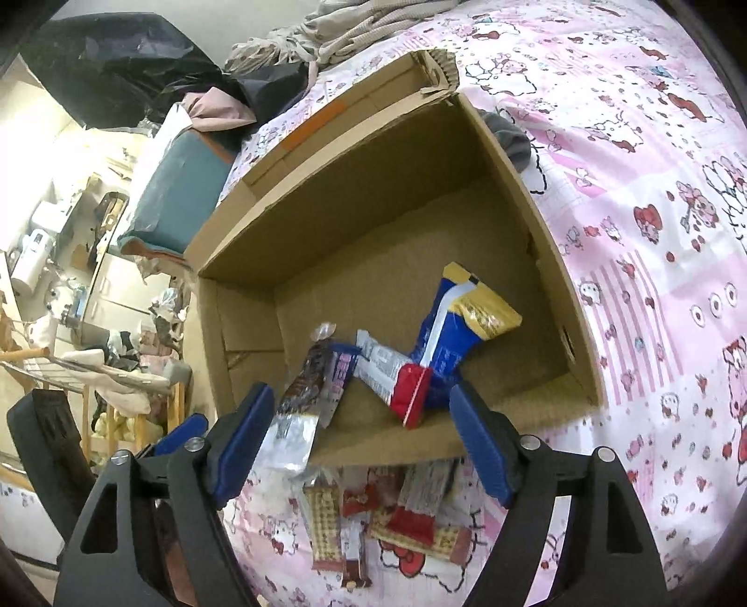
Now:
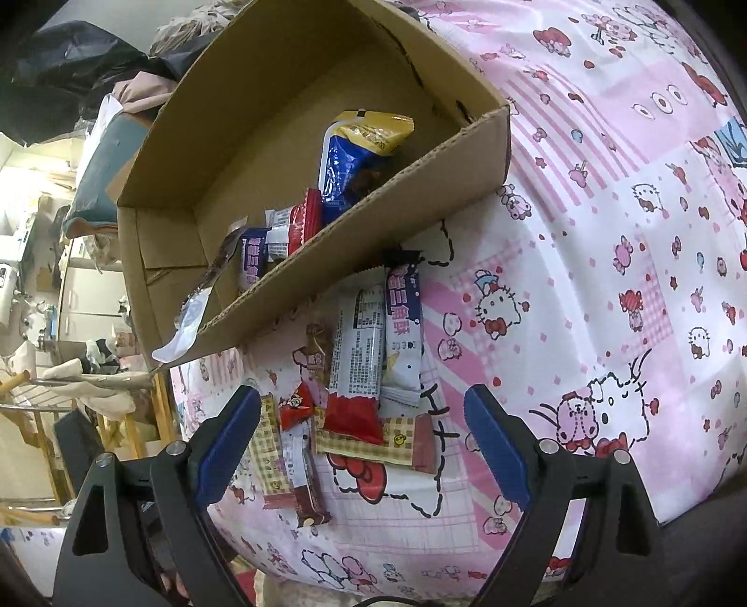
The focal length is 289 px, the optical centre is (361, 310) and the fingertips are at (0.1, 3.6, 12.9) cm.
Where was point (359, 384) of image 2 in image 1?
[425, 505]
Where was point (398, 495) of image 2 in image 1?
[430, 574]
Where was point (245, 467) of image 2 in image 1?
[290, 526]
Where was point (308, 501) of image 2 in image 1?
[356, 571]
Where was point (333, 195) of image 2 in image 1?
[441, 371]
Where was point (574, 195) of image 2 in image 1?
[618, 396]
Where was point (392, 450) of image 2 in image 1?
[438, 549]
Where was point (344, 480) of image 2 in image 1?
[389, 559]
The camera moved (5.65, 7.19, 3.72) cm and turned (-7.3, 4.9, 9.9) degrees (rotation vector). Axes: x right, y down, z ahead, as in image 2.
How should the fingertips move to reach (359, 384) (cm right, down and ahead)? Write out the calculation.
Match in image 1: (425, 505)
Lens distortion: too large to triangulate
Estimated depth ≈ 16.2 cm
Right of the camera = (x - centre x) * depth / focal length = (359 - 361) * 16.2 / 289 = -0.1 cm
Down from the camera = (y - centre y) * depth / focal length = (384 - 310) * 16.2 / 289 = 4.1 cm
Offset = (right, down, depth) - fingertips = (-0.1, 4.1, 16.2) - (0.1, 3.6, 12.9) = (-0.2, 0.5, 3.3) cm
Between the fingers? no
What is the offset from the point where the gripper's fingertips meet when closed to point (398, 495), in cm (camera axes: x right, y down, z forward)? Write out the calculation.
Match in image 1: (430, 574)
Lens distortion: too large to triangulate
Estimated depth ≈ 15.7 cm
Right of the camera ≈ 2.3 cm
Down from the camera ≈ 11.9 cm
Offset = (right, down, depth) - fingertips = (2.3, 11.9, 15.7) - (0.1, 3.6, 12.9) = (2.2, 8.3, 2.8) cm
Between the fingers? no
